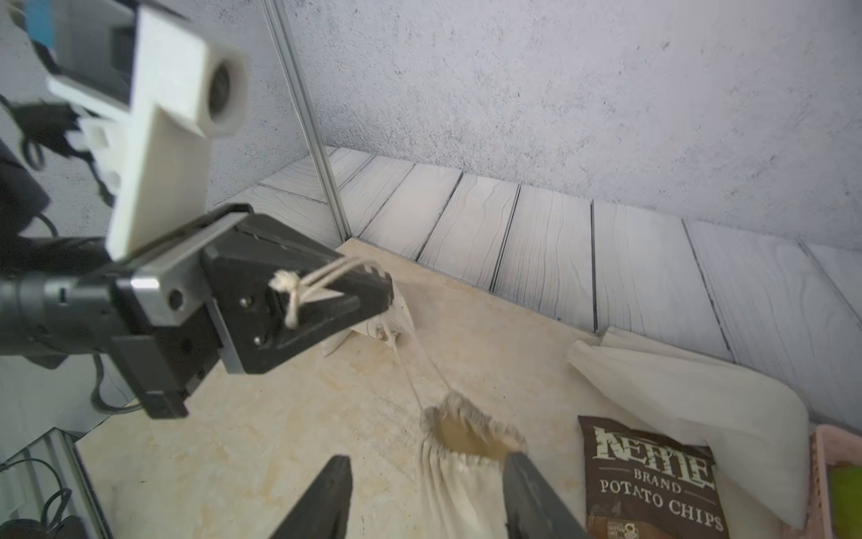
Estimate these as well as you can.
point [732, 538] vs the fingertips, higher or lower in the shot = Lower.
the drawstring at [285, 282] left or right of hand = Left.
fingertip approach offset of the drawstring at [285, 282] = 2.1 in.
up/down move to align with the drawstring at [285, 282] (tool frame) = Up 1.3 in.
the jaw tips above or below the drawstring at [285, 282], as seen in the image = Below.
